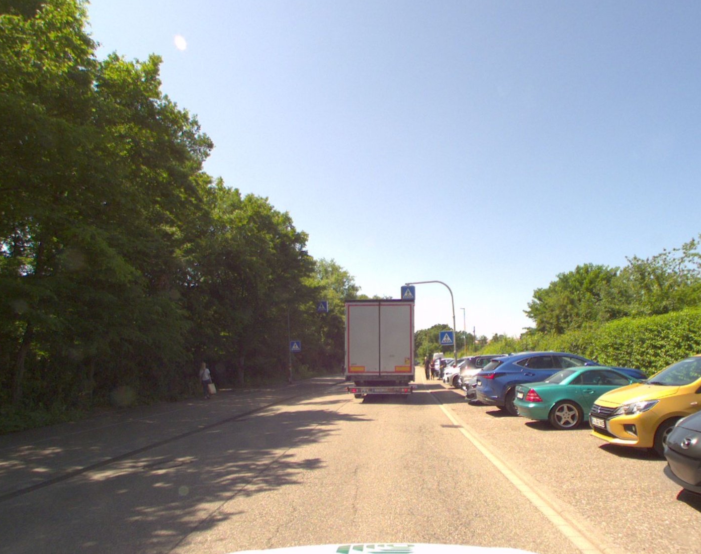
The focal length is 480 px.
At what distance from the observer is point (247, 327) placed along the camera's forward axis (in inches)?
1275

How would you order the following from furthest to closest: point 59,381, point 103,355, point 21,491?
point 103,355 → point 59,381 → point 21,491

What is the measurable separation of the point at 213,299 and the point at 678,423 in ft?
75.6

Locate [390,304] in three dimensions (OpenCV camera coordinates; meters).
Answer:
(1.47, 1.01, 17.33)

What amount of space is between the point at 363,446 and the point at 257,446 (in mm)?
2010

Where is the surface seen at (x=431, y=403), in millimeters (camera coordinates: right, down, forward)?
(3019, 4596, 17223)

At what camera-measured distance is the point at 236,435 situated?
10278 millimetres

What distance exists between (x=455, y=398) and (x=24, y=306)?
14239 mm

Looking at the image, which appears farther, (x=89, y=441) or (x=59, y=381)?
(x=59, y=381)

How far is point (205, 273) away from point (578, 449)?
21.6m

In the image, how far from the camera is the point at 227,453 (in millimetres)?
8157

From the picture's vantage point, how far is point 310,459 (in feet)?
23.2

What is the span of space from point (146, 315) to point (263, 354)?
21312mm

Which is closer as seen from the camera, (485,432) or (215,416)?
(485,432)

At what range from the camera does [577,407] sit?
9585mm

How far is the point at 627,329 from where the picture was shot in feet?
54.4

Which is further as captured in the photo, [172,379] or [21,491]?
[172,379]

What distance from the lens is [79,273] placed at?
16.1 metres

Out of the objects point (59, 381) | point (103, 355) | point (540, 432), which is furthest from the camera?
point (103, 355)

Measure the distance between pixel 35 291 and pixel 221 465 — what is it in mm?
7621

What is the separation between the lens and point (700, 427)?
168 inches

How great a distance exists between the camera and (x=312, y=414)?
554 inches

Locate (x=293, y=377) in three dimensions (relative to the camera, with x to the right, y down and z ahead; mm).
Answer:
(-4613, 8158, 38599)
